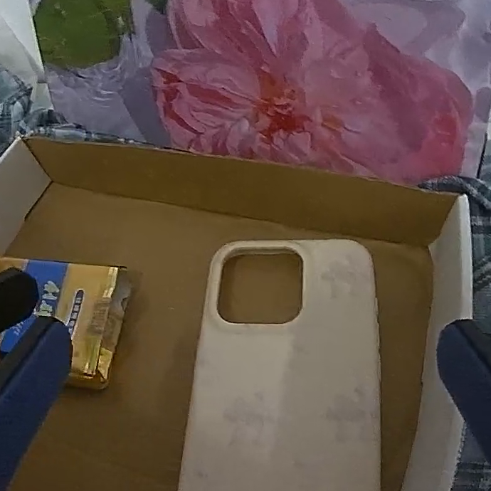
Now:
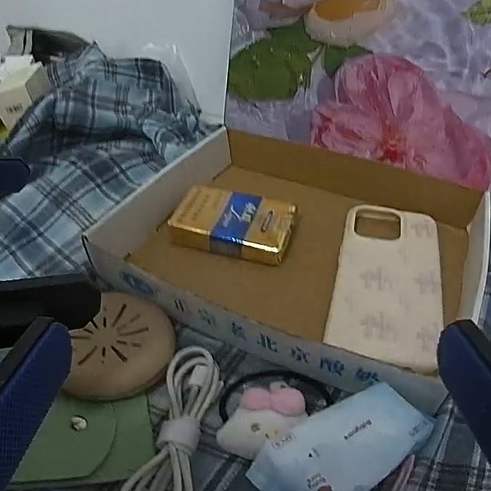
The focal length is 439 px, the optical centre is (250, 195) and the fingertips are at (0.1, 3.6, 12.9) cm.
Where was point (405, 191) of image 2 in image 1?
[310, 204]
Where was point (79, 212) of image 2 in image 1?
out of view
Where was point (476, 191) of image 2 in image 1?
[440, 184]
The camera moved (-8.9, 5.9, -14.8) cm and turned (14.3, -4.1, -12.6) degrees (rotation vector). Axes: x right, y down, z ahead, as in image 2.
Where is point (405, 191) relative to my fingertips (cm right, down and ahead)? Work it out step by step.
Match in image 1: (310, 204)
Lens distortion: small
Corrected for the turn = (310, 204) rotated by (-14.3, 4.1, 12.6) degrees = (329, 334)
Disparity in y = 334 − 191 = 143 px
Pixels from centre = 334 − 195 = 139 px
Depth = (focal length × move down − pixels from centre × move ahead) ÷ disparity = (439 × 5.9 − 139 × (-14.8)) ÷ 143 = (2590.1 − (-2057.2)) ÷ 143 = 4647.3 ÷ 143 = 32.5 cm
Right of the camera ≈ 12.0 cm
Down from the camera ≈ -0.3 cm
From the fingertips = (right, down, depth) − fingertips = (12.0, -0.3, 32.5) − (0.1, 3.6, 12.9) = (11.9, -3.9, 19.6) cm
Would the fingertips close on that exact spot? no
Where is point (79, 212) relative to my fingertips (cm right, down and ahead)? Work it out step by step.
Match in image 1: out of view, so can't triangulate
Estimated depth ≈ 32.5 cm
Right of the camera ≈ -13.4 cm
Down from the camera ≈ 1.3 cm
From the fingertips = (right, down, depth) − fingertips = (-13.4, 1.3, 32.5) − (0.1, 3.6, 12.9) = (-13.5, -2.3, 19.6) cm
Would the fingertips close on that exact spot? no
